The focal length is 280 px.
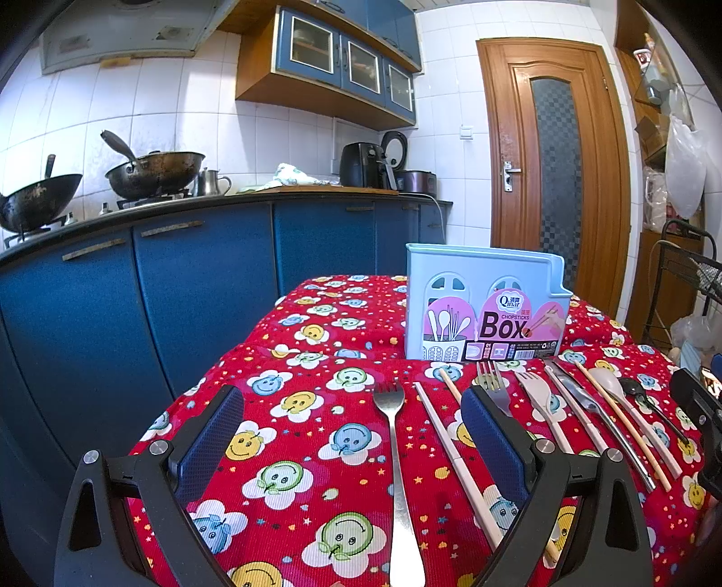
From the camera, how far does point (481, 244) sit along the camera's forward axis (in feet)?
5.017

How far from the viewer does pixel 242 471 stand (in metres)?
0.143

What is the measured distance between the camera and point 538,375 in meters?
0.216

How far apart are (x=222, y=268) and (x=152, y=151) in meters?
0.686

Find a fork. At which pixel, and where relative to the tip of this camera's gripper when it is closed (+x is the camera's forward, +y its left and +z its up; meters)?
(397, 456), offset (0.025, -0.027, -0.057)

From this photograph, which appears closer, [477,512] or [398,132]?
[477,512]

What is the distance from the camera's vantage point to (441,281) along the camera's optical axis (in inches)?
9.73

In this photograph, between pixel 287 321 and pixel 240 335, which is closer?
pixel 287 321

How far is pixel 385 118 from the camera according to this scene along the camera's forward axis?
139.9cm

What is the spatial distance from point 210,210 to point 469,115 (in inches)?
61.90

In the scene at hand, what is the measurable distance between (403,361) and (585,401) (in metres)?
0.183

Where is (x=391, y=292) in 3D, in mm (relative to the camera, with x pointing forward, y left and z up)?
(477, -64, 30)

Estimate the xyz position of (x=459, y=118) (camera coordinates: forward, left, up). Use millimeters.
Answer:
(1335, -642, 1171)

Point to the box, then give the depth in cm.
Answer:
(485, 309), 24.6 cm

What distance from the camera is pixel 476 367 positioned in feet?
0.810

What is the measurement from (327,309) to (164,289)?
0.410m

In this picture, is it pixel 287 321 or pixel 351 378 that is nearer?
pixel 351 378

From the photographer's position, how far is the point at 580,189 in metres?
1.030

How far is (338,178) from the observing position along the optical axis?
150.7cm
